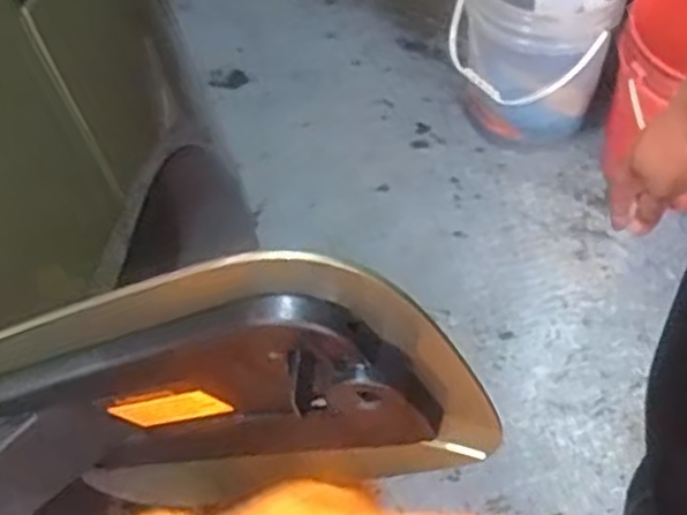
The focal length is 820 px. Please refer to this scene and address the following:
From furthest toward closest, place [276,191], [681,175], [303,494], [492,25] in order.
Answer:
1. [276,191]
2. [492,25]
3. [681,175]
4. [303,494]

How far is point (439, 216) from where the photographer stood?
5.521 ft

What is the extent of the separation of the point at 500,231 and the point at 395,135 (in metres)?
0.30

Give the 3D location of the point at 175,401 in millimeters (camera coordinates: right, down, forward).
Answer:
(-76, 67, 390)

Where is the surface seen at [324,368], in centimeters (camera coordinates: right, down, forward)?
(-0.7, 4.4, 32.6)

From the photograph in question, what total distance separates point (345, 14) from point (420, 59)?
225mm

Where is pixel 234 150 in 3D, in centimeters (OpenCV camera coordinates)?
(-21.7, -21.7, 180.0)

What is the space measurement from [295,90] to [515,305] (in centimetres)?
69.6

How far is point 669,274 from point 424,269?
0.49 metres

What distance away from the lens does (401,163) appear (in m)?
1.74

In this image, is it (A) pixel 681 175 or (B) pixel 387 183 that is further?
(B) pixel 387 183

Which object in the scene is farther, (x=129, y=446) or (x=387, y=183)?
(x=387, y=183)

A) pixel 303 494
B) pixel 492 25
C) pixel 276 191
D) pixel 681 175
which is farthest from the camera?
pixel 276 191

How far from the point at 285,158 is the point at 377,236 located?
269 mm

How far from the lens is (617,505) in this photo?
4.281ft

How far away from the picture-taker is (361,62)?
73.93 inches

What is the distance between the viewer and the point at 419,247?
1.64m

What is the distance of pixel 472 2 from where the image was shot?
1.60 metres

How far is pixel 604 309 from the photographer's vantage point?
153.6 centimetres

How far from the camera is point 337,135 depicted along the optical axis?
179.1 centimetres

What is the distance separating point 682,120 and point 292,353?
0.44 metres

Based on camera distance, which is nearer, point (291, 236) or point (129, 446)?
point (129, 446)

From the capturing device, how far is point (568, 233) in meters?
1.61
